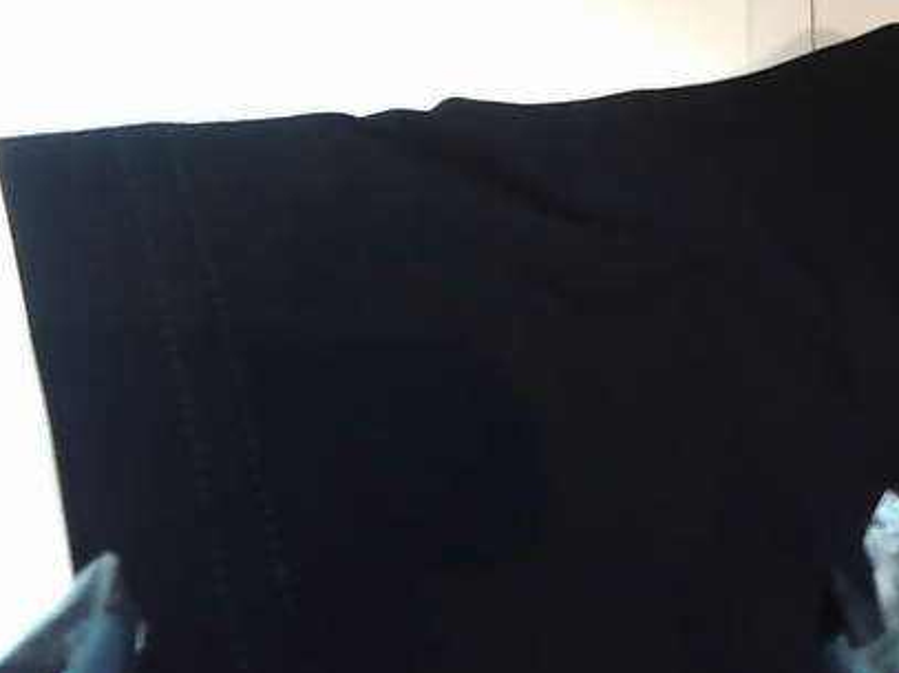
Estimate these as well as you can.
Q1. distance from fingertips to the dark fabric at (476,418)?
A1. About 0.042 metres

